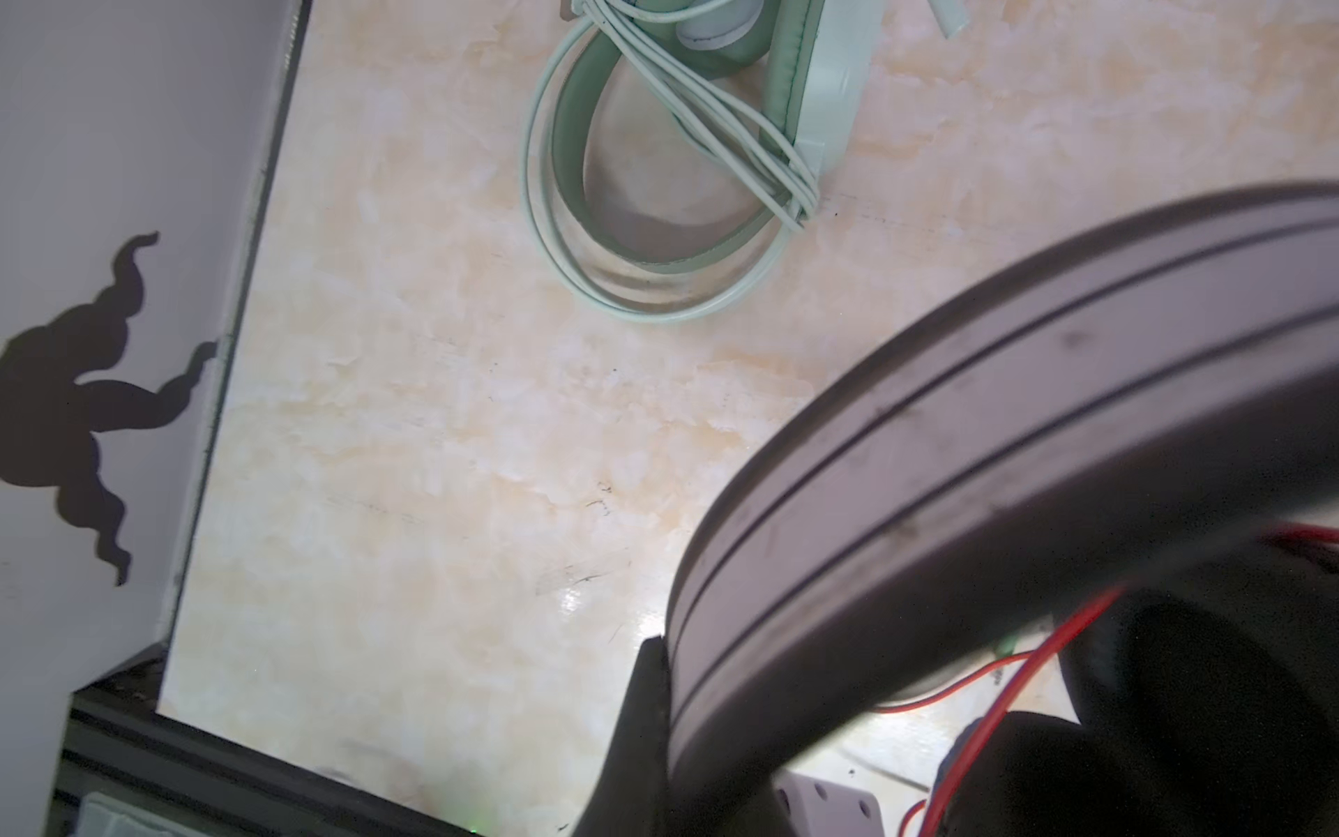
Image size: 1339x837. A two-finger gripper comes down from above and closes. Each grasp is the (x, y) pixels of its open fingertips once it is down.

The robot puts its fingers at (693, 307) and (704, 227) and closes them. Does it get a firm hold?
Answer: No

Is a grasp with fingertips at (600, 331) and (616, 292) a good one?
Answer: Yes

